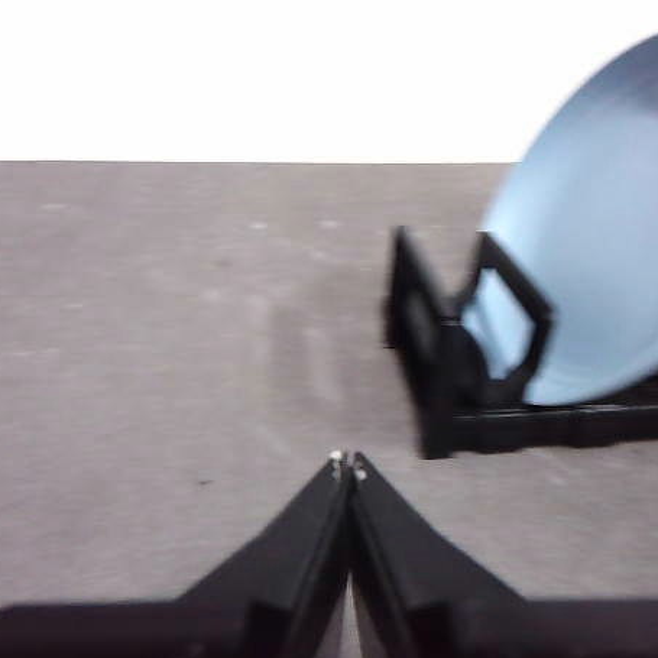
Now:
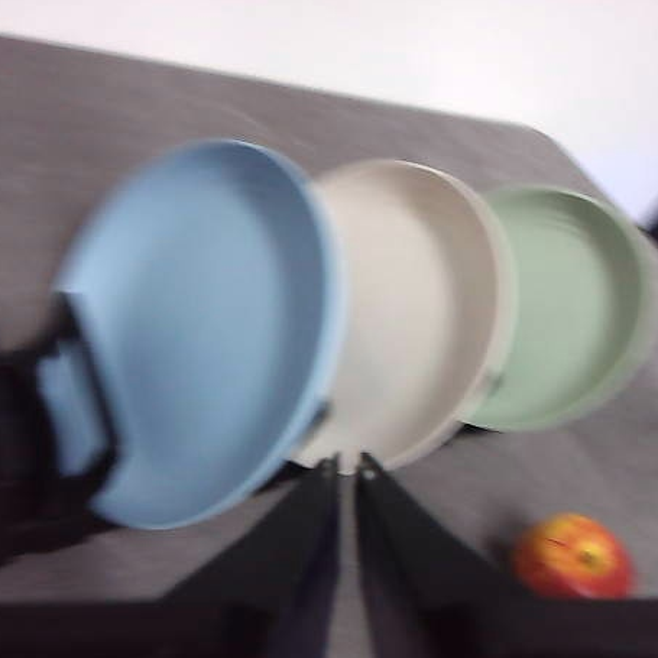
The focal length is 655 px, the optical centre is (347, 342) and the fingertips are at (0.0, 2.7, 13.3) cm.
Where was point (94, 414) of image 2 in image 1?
[519, 311]
